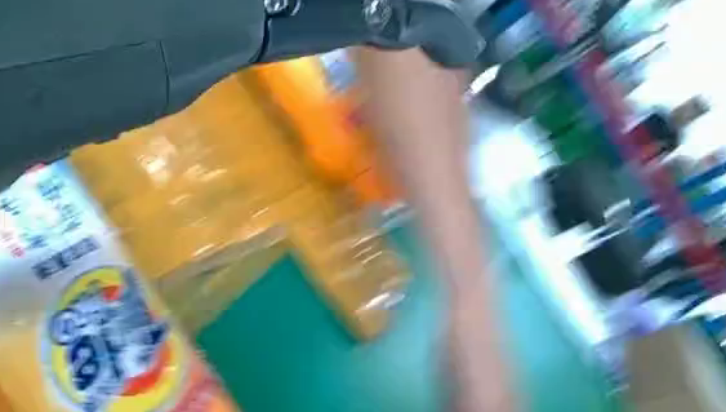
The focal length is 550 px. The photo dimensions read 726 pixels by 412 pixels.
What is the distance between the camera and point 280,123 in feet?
1.611

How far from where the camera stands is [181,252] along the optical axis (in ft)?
1.147

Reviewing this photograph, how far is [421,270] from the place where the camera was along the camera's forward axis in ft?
1.860

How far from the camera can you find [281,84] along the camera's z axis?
497mm
